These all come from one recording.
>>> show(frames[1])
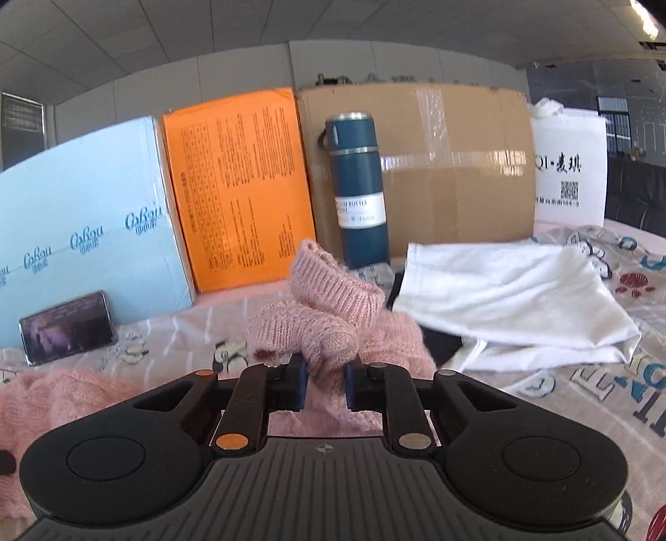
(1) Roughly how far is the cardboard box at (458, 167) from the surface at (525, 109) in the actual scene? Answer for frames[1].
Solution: Straight line: 0.199 metres.
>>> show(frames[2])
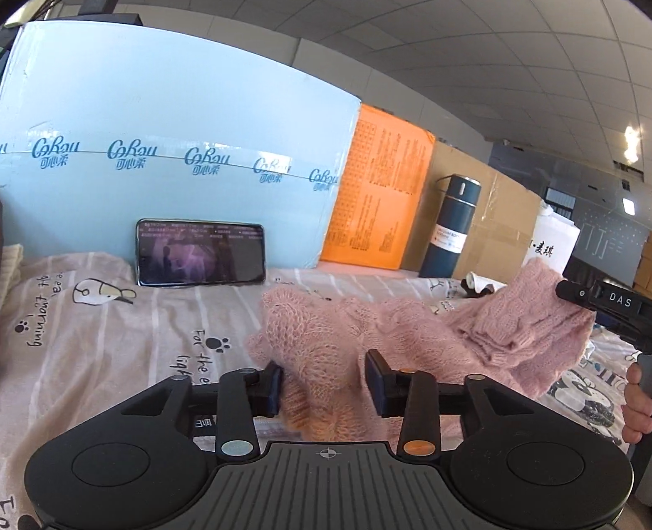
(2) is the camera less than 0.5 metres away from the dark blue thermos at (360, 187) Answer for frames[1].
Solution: yes
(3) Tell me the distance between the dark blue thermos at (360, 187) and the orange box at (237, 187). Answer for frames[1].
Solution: Looks like 0.181 metres.
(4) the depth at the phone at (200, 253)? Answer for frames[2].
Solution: 0.338 metres, roughly.
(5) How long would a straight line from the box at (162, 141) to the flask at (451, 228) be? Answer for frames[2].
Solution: It comes to 0.502 metres.
